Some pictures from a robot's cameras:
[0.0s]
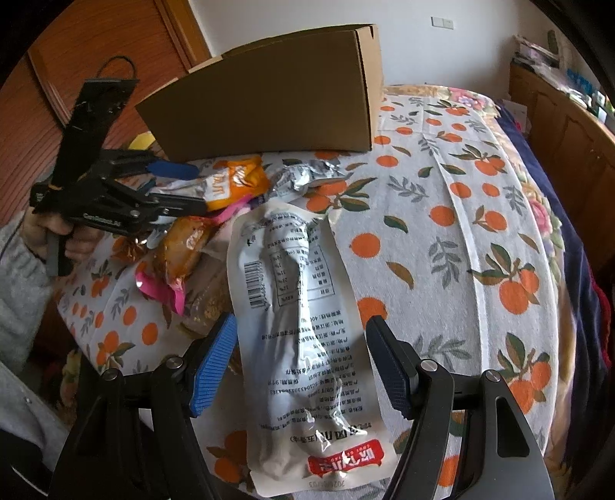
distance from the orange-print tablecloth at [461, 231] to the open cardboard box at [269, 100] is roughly 0.200 meters
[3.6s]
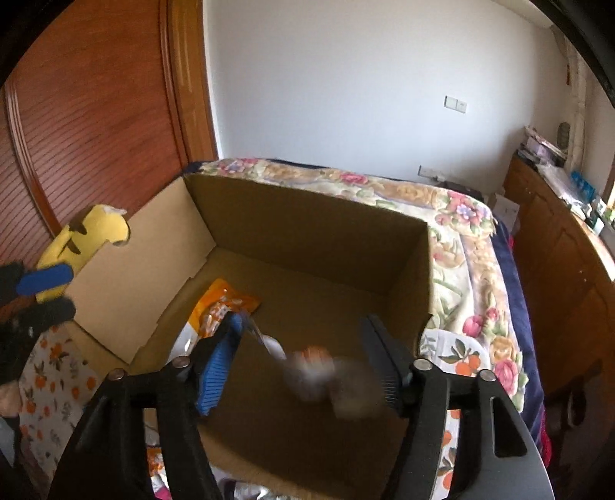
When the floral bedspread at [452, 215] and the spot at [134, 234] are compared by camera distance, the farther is the floral bedspread at [452, 215].
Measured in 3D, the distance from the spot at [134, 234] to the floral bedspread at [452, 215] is 1.054 meters.
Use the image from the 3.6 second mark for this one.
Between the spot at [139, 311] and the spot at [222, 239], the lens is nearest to the spot at [139, 311].
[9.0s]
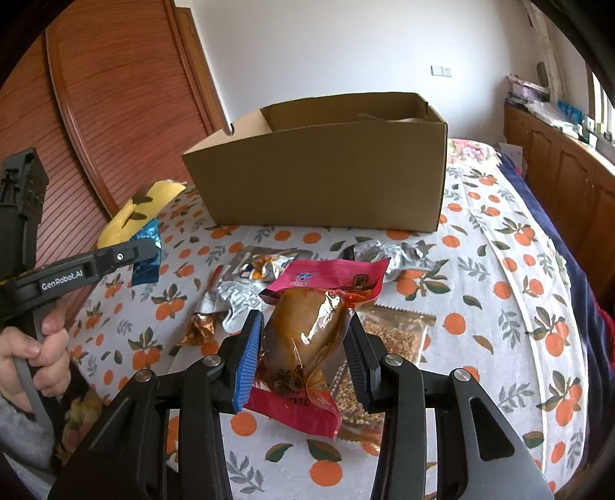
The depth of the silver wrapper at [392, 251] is 0.200 meters.
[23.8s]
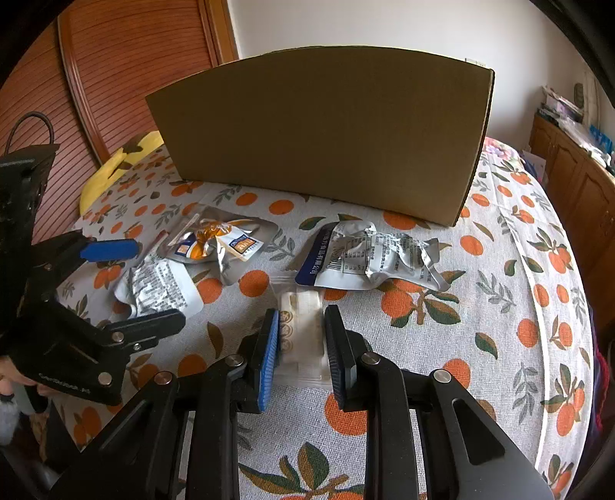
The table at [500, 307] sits 0.108 meters from the camera.
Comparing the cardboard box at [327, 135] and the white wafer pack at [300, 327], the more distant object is the cardboard box.
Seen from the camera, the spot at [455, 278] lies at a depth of 0.129 meters.
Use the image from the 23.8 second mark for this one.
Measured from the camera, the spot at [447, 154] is 0.116 meters away.
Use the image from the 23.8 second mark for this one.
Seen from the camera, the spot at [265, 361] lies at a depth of 0.079 meters.
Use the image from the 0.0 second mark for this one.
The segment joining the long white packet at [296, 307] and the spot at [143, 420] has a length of 0.151 meters.
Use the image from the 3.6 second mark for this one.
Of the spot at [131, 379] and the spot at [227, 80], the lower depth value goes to the spot at [131, 379].
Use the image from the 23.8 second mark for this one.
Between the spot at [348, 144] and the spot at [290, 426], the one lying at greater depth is the spot at [348, 144].
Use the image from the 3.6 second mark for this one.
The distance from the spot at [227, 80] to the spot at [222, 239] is 1.886 meters.
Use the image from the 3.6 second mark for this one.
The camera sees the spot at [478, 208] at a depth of 0.859 meters.
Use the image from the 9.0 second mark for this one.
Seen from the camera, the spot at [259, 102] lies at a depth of 1.774 meters.
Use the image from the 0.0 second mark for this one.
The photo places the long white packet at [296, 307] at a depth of 0.105 meters.
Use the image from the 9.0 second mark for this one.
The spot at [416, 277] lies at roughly 0.199 meters from the camera.
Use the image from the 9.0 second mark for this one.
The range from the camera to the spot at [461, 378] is 0.060 meters.
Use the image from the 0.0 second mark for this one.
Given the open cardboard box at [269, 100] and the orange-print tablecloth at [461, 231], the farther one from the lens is the open cardboard box.
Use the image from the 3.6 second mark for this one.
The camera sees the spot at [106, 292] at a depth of 0.191 meters.
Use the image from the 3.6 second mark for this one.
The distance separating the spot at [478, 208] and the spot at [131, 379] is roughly 1.221 meters.
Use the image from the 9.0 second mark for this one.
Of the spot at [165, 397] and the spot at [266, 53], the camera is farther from the spot at [266, 53].
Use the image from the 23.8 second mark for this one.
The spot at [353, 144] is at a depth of 0.143 meters.
